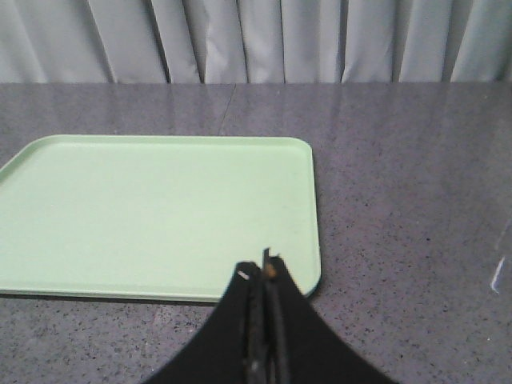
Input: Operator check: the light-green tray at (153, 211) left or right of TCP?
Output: Left.
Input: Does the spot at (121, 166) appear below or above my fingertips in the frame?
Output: Above.
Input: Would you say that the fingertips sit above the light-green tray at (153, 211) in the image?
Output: No.
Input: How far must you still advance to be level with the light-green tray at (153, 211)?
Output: ~11.1 in.
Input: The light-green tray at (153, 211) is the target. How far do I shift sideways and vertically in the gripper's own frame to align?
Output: 4.4 in to the left / 4.1 in down.
